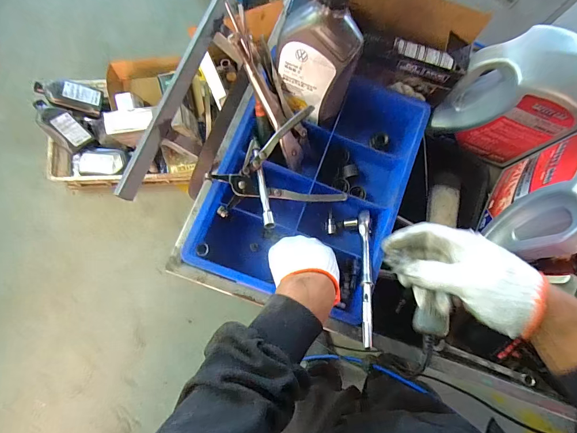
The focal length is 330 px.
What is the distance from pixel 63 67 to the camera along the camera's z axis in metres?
1.64

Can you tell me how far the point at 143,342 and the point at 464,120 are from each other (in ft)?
4.63

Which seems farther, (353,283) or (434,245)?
(353,283)

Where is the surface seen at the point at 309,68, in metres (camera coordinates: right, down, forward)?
(0.033, -0.212, 0.479)

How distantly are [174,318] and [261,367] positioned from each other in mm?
1260

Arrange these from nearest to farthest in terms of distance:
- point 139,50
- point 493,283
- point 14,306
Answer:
point 493,283
point 14,306
point 139,50

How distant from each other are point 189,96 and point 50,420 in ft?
4.72

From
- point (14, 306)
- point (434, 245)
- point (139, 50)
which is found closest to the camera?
point (434, 245)

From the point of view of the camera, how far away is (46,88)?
142.9 centimetres

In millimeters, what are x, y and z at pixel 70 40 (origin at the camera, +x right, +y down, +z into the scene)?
(-1008, -824, 1674)

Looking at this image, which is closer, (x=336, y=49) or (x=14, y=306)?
(x=336, y=49)

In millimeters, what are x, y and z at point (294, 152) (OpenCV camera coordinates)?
(13, -102, 539)

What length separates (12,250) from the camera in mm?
1514

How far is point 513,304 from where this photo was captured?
0.927 feet

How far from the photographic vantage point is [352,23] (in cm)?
43.4

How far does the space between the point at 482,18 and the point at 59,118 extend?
154.9 cm

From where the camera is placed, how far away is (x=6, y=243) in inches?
60.16

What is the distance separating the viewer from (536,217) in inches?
19.56

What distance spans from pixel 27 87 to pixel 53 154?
382 mm

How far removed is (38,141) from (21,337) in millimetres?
848

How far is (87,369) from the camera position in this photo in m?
1.41

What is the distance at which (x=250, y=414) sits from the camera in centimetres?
28.0

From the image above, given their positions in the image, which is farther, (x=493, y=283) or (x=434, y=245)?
(x=434, y=245)
